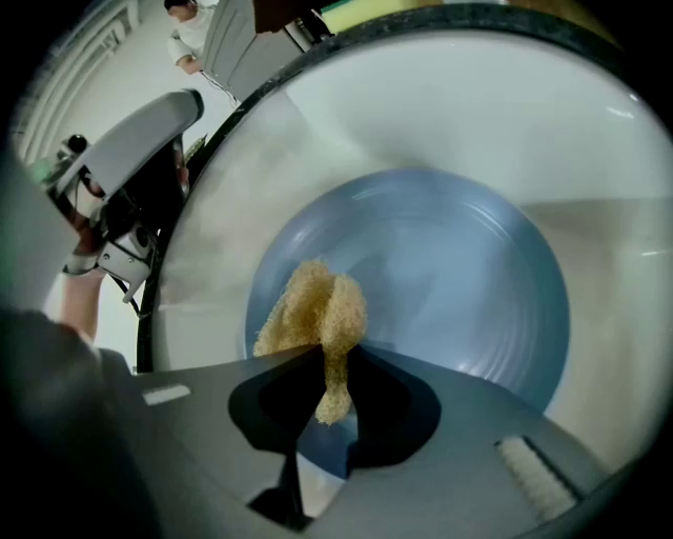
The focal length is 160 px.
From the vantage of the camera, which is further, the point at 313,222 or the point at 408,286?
the point at 313,222

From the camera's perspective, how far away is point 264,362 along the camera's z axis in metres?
0.07

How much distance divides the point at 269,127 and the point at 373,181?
0.15 m

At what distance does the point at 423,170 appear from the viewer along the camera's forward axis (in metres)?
0.13

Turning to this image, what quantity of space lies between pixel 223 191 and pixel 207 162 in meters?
0.04

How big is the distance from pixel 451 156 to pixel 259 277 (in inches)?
8.62

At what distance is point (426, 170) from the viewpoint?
0.13 m

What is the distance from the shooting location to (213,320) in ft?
0.60

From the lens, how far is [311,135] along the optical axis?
176mm

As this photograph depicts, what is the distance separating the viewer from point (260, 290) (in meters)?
0.15

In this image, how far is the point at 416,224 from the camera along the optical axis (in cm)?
14.1

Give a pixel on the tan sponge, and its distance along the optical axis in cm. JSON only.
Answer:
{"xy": [312, 311], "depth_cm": 10.9}

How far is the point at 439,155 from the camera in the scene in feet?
0.37

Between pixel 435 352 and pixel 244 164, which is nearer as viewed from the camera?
pixel 435 352

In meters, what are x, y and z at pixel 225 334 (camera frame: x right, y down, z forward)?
(-0.155, 0.093, 0.181)

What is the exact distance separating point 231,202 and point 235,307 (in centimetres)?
13.5

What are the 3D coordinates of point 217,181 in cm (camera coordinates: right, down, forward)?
(-14.9, -10.4, 15.2)

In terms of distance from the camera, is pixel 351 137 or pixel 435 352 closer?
pixel 435 352

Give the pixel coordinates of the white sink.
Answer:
[421, 115]

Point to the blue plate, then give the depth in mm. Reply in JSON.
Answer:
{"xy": [451, 283], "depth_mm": 122}
